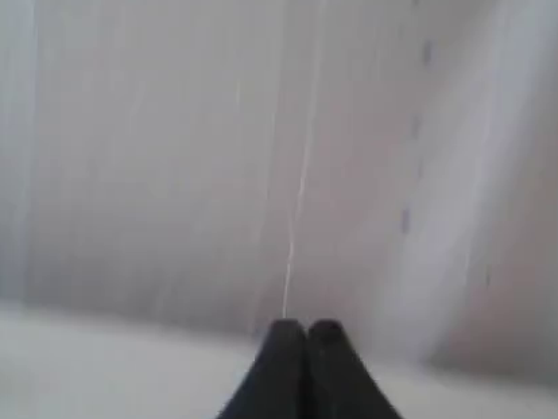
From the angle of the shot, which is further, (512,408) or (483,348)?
(483,348)

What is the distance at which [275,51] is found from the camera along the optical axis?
752mm

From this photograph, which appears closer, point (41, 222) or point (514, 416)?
point (514, 416)

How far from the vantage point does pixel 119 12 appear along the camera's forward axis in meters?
0.74

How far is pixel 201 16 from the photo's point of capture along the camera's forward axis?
0.74m

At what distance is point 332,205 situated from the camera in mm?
802

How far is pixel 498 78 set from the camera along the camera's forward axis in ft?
2.48

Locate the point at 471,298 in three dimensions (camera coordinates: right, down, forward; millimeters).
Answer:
(240, 111, 829)

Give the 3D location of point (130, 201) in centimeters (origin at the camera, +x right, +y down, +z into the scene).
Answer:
(-17.9, -1.0, 80.2)

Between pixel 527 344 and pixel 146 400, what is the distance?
0.49 meters

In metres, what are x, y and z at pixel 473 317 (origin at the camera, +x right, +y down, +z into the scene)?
(0.245, 0.135, 0.835)

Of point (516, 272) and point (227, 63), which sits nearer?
point (227, 63)

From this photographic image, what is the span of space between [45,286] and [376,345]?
0.42 metres

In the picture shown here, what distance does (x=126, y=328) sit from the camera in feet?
2.70

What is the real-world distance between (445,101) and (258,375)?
0.71 meters

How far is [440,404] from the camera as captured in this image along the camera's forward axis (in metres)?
0.73

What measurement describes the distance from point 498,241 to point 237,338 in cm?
34.5

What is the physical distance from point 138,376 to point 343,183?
1.040ft

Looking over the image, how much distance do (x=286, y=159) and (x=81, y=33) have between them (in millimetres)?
272

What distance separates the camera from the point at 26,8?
743 mm

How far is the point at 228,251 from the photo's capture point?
0.82 metres
